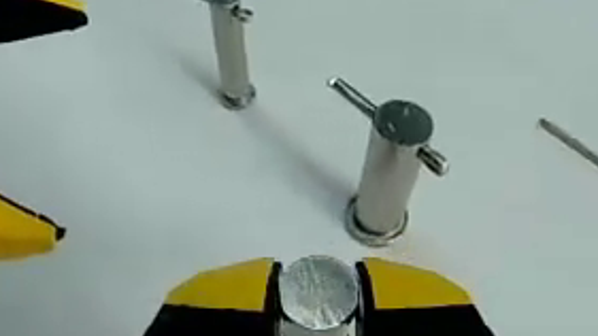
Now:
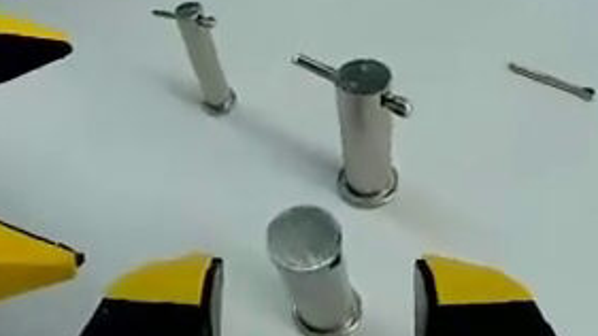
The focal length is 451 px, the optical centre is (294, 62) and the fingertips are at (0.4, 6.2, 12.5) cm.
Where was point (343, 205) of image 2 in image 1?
[347, 238]
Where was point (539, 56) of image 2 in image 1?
[570, 117]
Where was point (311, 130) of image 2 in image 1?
[328, 150]
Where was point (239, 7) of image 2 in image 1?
out of view
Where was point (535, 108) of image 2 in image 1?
[558, 173]
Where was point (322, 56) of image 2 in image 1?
[361, 87]
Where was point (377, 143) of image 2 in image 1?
[398, 186]
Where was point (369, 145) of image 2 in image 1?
[389, 186]
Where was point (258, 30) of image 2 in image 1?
[291, 27]
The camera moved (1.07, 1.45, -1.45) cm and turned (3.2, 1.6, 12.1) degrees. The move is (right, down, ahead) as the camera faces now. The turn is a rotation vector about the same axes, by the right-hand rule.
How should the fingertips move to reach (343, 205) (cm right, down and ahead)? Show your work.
Same point in image 1: (347, 238)
Lens distortion: too large to triangulate
Depth by eye ≈ 18.6 cm
Right of the camera ≈ 2.1 cm
Down from the camera ≈ 6.2 cm
Offset = (right, down, depth) − fingertips = (2.1, 6.2, 18.6) − (0.4, 6.2, 12.5) = (1.7, 0.0, 6.1) cm
Would closing now pinch that exact spot? no
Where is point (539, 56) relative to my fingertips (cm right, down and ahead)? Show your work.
Same point in image 1: (570, 117)
Lens distortion: significant, but it mostly cancels in the depth
Corrected for the turn = (570, 117) rotated by (-3.2, -1.6, -12.1) degrees = (562, 84)
Disparity in y = 84 − 56 = 28 px
Pixels from centre = 84 − 62 = 22 px
Depth = (focal length × move down − pixels from centre × move ahead) ÷ disparity = (451 × 1.45 − 22 × (-1.45)) ÷ 28 = (653.95 − (-31.9)) ÷ 28 = 685.85 ÷ 28 = 24.5 cm
Right of the camera ≈ 14.9 cm
Down from the camera ≈ -0.4 cm
Offset = (right, down, depth) − fingertips = (14.9, -0.4, 24.5) − (0.4, 6.2, 12.5) = (14.5, -6.6, 12.0) cm
Would closing now pinch that exact spot? no
